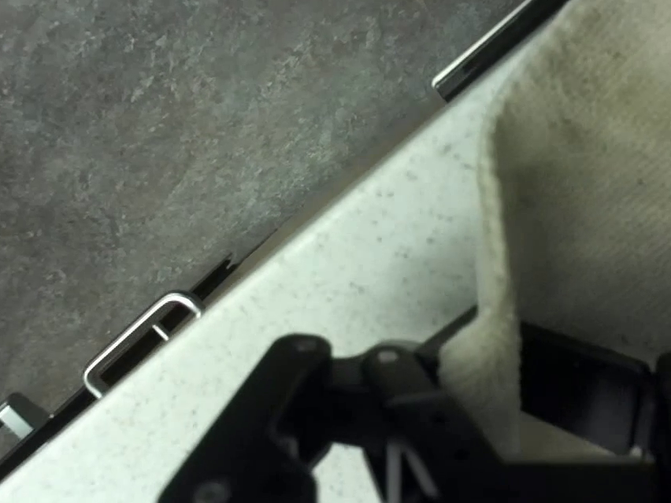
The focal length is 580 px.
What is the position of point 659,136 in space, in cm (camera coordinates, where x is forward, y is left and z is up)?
(13.4, -7.8, 2.8)

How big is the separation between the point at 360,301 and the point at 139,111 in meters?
1.142

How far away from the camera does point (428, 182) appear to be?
15.7cm

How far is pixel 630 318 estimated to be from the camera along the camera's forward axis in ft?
0.493

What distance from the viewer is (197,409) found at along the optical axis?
0.214 meters

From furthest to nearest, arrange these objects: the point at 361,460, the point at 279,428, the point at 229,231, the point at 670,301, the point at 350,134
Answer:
the point at 229,231, the point at 350,134, the point at 670,301, the point at 361,460, the point at 279,428

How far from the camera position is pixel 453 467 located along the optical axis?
0.286ft

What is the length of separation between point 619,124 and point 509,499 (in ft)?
0.329

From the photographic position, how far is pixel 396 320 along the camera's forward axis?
17.7 centimetres

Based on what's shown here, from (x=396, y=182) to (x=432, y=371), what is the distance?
5.6 cm

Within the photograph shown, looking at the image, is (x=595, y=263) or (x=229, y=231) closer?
(x=595, y=263)

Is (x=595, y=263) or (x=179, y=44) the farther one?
(x=179, y=44)

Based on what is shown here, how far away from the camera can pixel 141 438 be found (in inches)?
8.93

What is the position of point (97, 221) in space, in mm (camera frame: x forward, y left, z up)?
(1337, 533, 67)

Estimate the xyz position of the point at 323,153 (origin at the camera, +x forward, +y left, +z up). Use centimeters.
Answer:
(113.8, 2.3, 19.2)

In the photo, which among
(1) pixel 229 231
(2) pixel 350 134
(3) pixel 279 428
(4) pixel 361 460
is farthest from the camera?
(1) pixel 229 231

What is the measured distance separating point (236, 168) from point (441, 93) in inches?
40.39

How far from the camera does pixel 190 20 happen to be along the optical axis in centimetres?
110.2

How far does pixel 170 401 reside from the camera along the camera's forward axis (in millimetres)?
215

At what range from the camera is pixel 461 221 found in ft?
0.520

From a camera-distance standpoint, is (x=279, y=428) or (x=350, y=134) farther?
(x=350, y=134)

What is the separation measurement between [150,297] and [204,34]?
2.022 ft

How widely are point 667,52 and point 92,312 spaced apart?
4.898 feet
